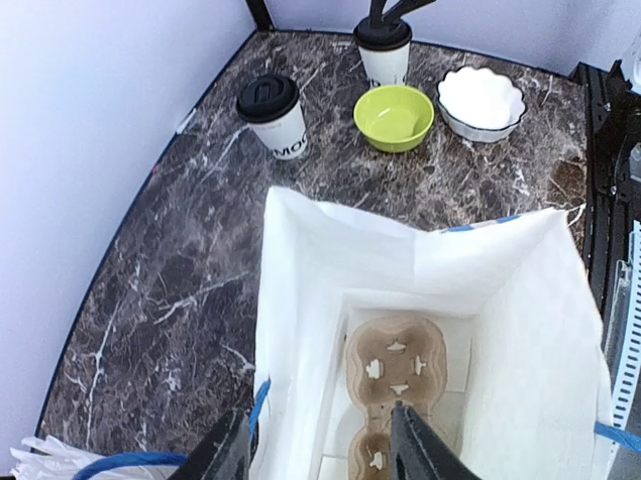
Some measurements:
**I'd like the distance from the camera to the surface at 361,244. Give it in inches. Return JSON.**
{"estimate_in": 7.5}

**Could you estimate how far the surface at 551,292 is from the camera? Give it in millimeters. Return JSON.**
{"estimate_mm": 151}

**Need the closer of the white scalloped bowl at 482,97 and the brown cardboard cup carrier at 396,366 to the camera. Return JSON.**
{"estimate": "brown cardboard cup carrier"}

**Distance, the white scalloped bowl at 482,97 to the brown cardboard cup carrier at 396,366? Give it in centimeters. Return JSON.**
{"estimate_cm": 41.9}

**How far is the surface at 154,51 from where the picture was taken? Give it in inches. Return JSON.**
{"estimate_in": 20.3}

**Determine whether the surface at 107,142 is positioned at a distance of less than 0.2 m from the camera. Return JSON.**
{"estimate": false}

